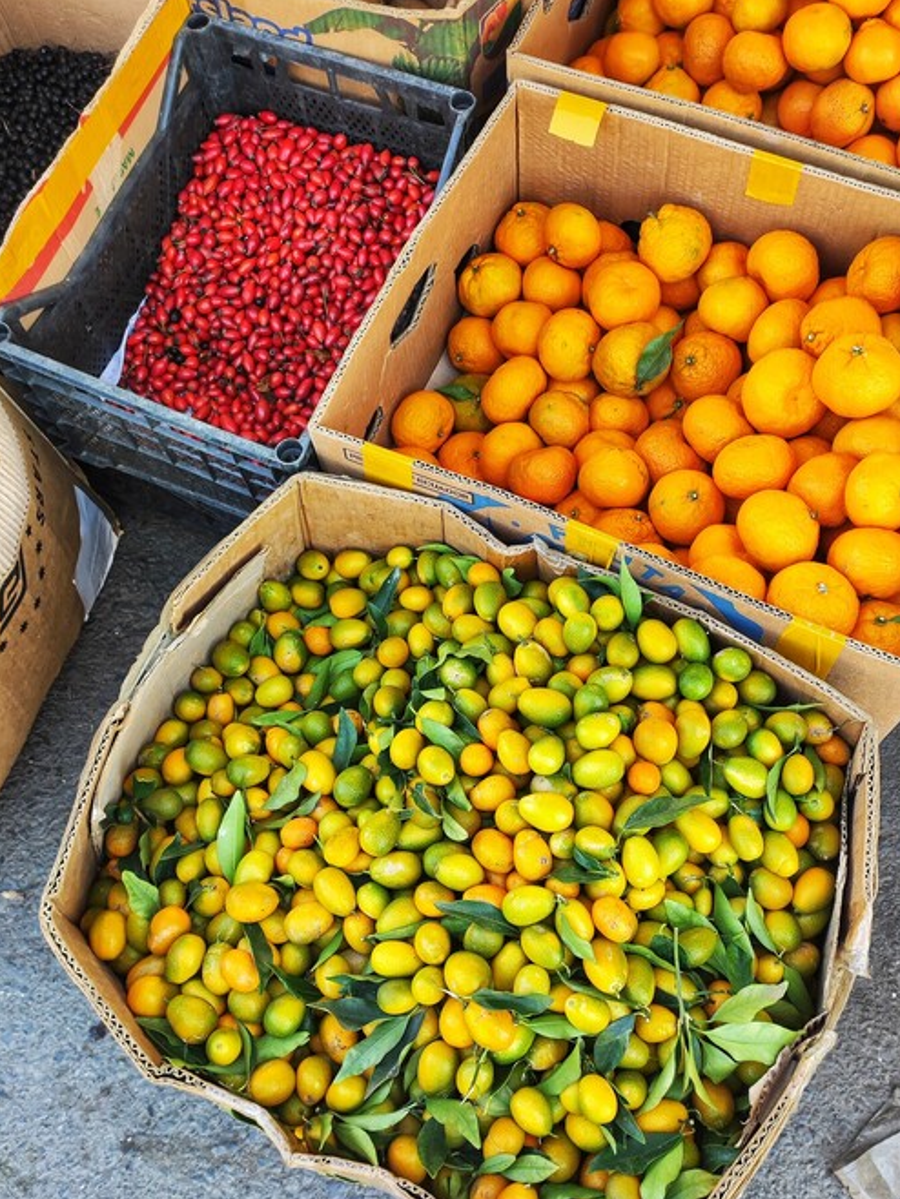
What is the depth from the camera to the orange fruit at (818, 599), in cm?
174.0
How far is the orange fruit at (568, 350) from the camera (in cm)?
207.0
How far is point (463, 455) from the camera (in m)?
2.125
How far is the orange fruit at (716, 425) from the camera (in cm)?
193.0
